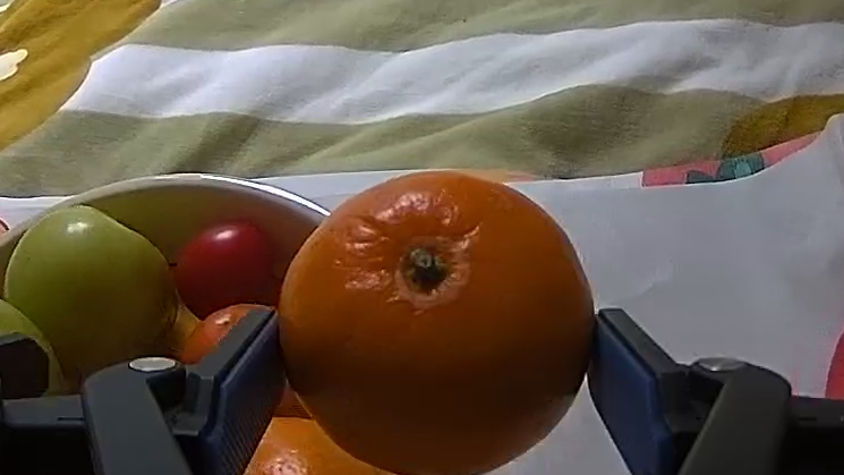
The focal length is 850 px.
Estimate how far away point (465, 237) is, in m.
0.127
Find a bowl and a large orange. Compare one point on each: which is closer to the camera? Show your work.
Bowl: at (169, 208), depth ≈ 27.3 cm
Large orange: at (433, 310), depth ≈ 12.0 cm
Comparison: 12.0 < 27.3
Answer: large orange
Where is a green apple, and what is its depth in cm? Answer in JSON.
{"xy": [93, 285], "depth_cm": 23.1}
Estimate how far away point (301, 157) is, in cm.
57.2
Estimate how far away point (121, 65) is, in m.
0.644
